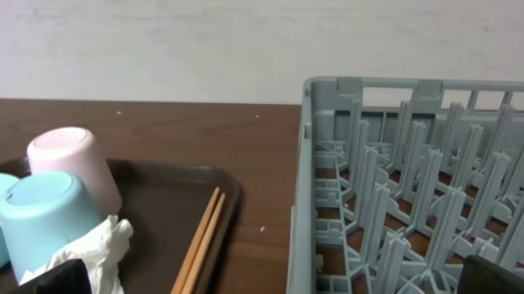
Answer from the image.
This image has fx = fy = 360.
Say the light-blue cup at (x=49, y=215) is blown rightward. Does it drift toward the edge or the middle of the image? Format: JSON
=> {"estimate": "the middle"}
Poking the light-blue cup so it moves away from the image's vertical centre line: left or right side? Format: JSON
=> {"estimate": "right"}
